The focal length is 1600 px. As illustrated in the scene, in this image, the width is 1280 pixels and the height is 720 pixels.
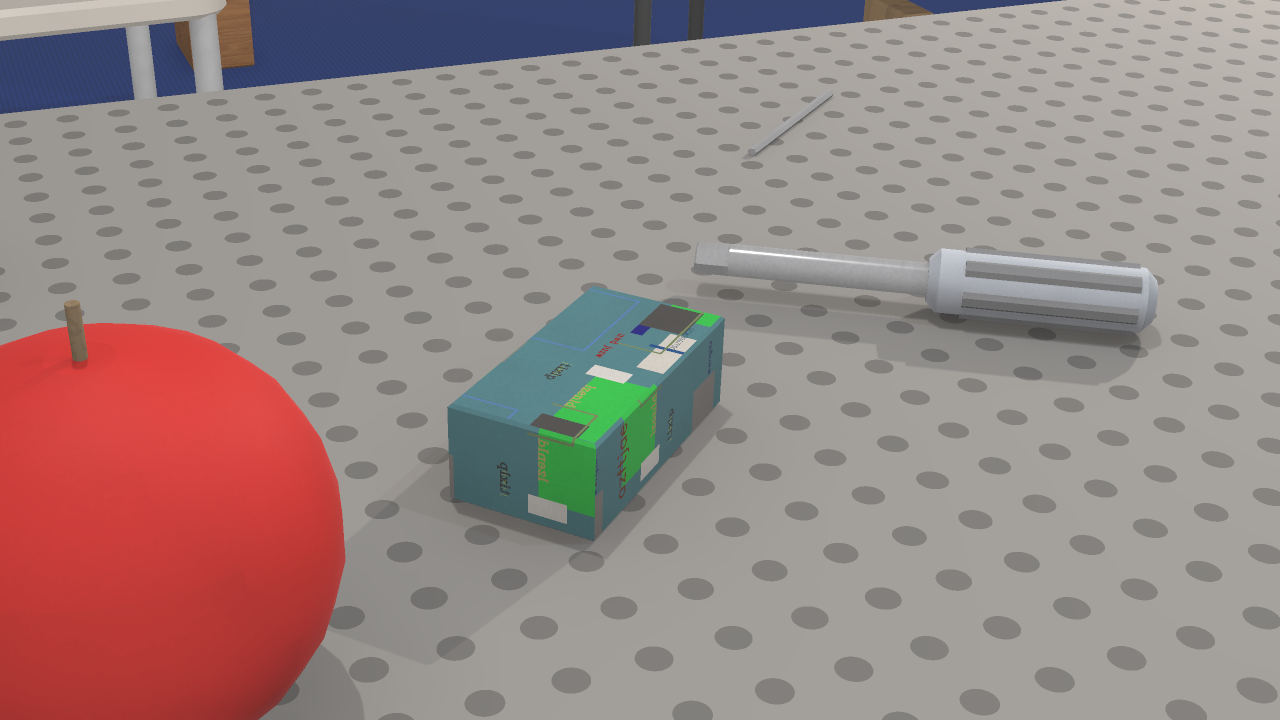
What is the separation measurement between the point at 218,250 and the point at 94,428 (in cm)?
24.0

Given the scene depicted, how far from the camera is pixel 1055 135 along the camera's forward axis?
596mm

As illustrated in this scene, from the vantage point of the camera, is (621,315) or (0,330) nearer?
(621,315)

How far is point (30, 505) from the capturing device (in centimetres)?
24.6

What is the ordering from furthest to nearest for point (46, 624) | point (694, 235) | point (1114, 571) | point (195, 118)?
point (195, 118), point (694, 235), point (1114, 571), point (46, 624)

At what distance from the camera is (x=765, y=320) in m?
0.46

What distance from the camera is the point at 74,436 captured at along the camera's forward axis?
0.25m

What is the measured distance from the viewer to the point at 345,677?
314mm

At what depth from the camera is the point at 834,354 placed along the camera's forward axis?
1.438 ft

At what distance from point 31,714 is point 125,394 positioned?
0.172ft

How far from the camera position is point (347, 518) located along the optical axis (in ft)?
1.19

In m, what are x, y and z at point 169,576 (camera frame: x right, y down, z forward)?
(-0.074, 0.034, 0.250)

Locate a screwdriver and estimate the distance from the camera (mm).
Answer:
[967,283], 449 mm

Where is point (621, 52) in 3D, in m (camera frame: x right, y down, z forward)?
(-0.008, -0.129, 0.669)

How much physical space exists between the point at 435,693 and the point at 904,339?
192 mm

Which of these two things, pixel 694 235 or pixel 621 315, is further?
pixel 694 235

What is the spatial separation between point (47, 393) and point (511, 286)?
0.724 ft

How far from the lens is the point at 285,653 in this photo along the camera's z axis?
0.27 m
